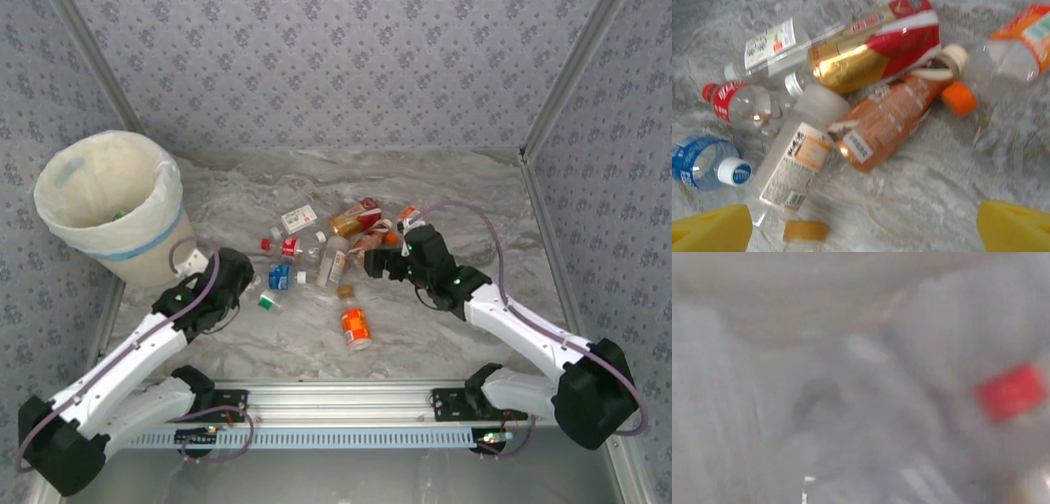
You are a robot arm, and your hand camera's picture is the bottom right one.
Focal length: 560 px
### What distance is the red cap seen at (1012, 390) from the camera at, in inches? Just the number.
9.7

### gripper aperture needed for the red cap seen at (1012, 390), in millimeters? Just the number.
20

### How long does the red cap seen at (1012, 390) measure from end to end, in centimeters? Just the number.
3.1

